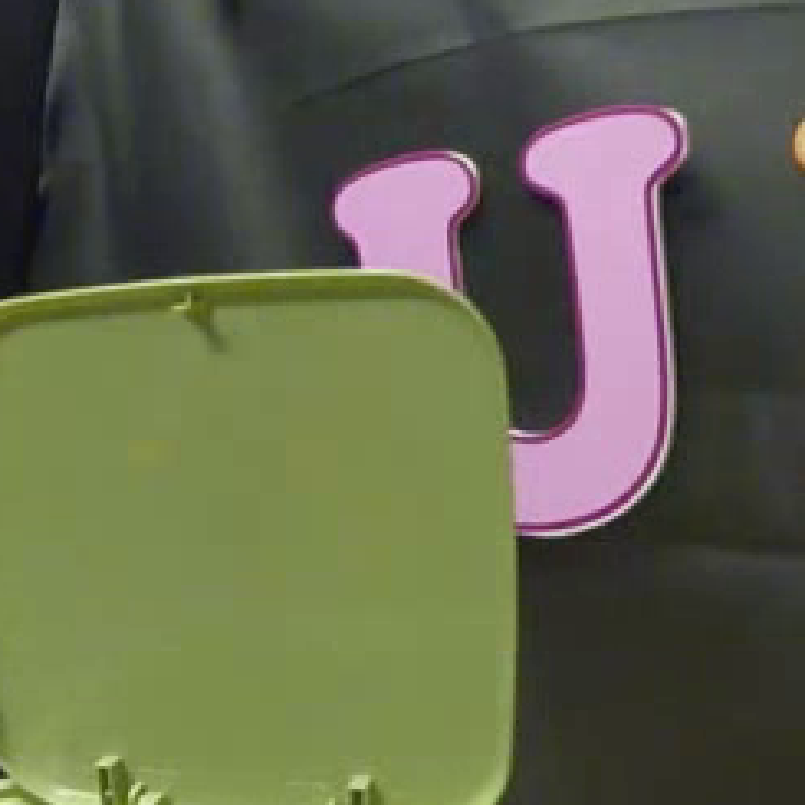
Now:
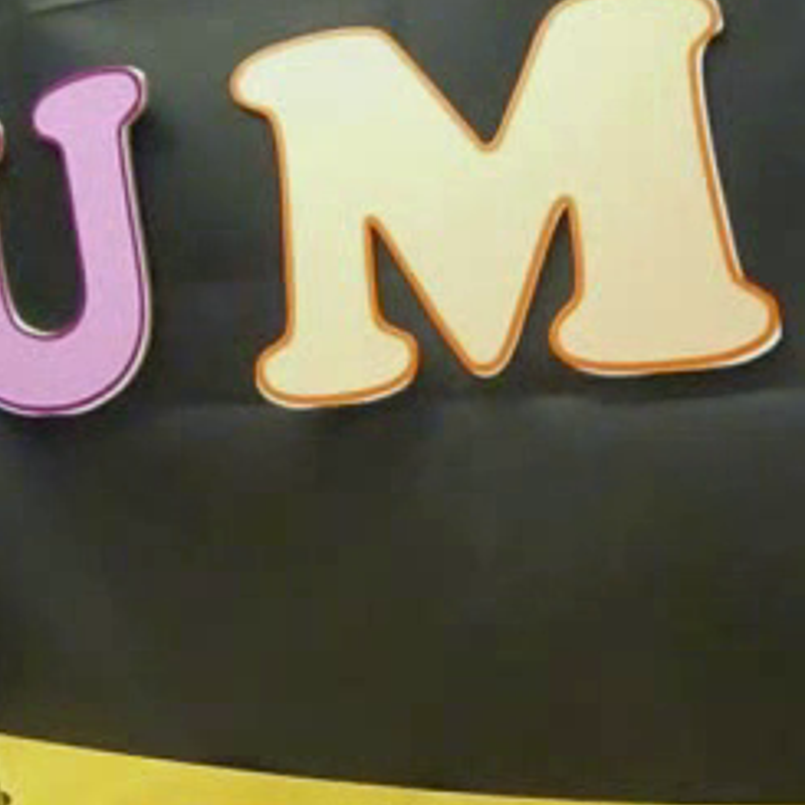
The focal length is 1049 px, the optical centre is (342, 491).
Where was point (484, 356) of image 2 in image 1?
out of view
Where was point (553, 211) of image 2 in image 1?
out of view
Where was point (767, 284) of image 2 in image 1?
out of view
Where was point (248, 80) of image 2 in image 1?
out of view
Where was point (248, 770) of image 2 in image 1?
out of view
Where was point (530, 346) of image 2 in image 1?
out of view
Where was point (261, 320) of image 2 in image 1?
out of view
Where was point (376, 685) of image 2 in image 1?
out of view
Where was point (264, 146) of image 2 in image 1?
out of view
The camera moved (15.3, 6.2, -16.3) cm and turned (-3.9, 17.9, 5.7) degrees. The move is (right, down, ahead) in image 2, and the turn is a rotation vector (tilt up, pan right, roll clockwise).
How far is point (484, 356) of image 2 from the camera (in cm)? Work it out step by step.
In image 1: out of view, so can't triangulate
Estimated depth: about 72.7 cm
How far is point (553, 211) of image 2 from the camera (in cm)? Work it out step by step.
In image 1: out of view, so can't triangulate
Estimated depth: about 69.6 cm
